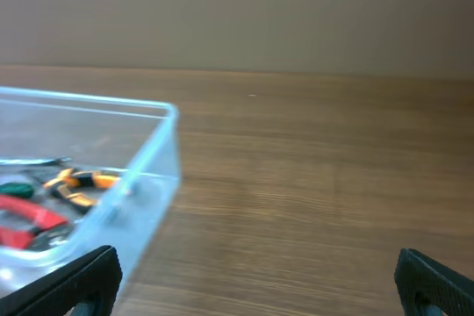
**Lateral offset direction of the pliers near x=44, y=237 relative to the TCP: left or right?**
left

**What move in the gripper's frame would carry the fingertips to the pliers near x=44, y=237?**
left 20.1 centimeters, down 10.6 centimeters and forward 13.4 centimeters

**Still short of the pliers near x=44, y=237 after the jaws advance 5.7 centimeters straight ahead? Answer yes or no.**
yes

